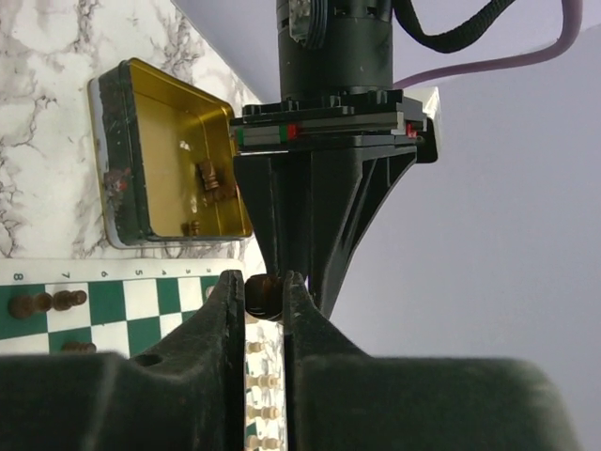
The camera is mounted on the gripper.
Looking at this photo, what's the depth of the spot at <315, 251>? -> 7 in.
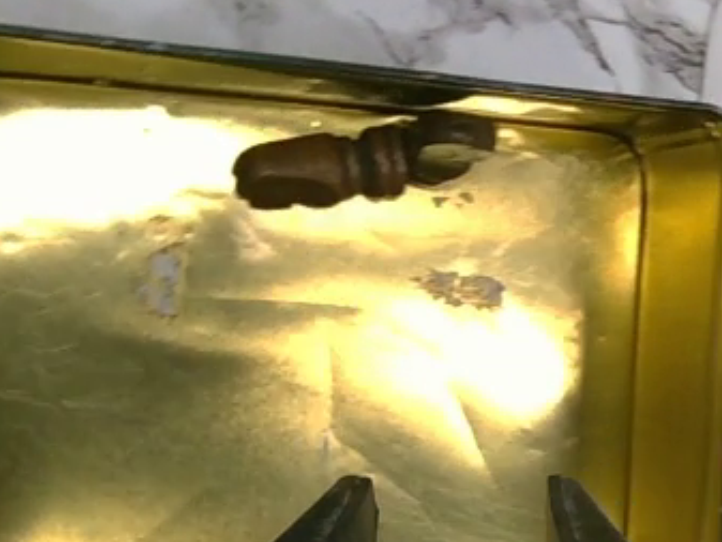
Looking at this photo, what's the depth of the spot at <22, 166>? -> 9 in.
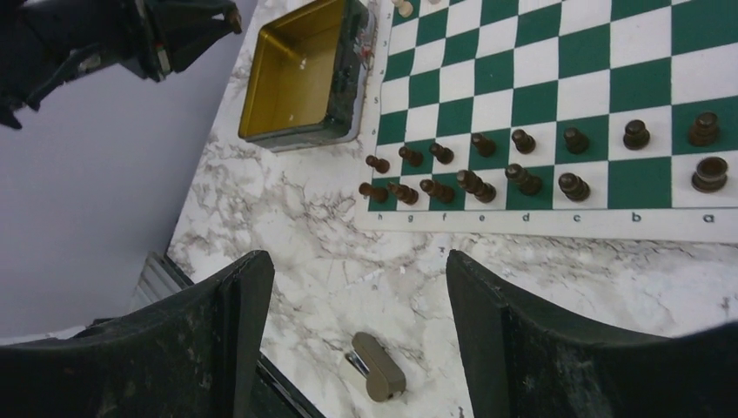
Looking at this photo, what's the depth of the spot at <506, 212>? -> 12 in.
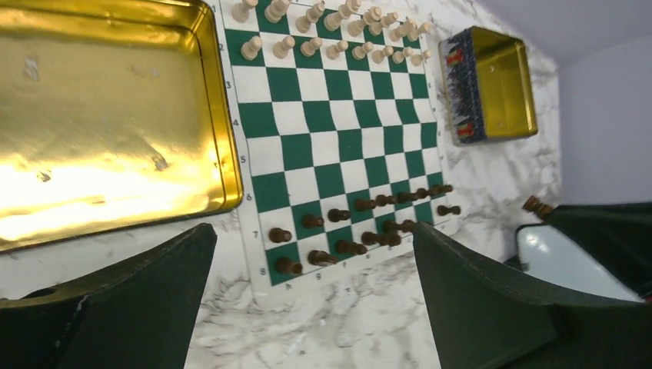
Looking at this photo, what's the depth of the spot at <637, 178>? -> 26 in.
